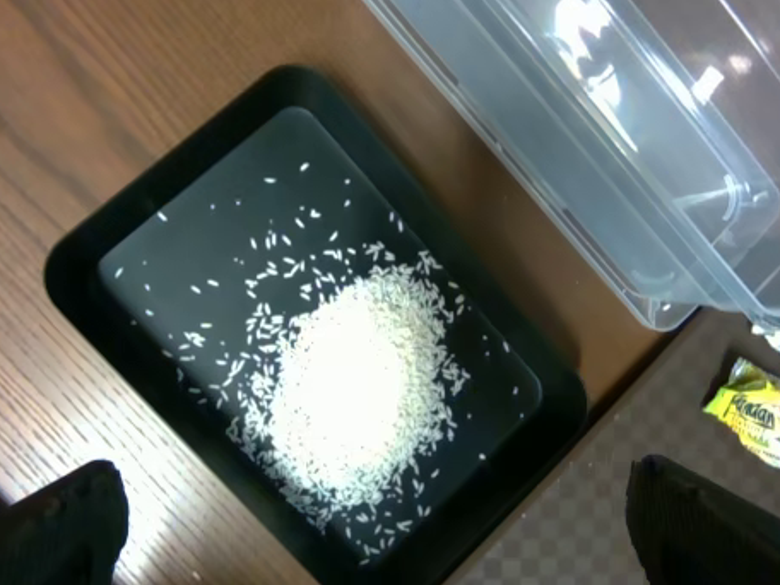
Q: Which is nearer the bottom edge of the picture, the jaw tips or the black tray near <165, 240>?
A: The jaw tips.
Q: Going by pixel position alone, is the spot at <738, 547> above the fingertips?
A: No.
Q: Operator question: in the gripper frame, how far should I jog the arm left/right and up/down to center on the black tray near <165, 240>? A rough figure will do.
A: Left: 12 cm and down: 4 cm.
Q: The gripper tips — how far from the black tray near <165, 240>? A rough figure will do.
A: About 27 cm.
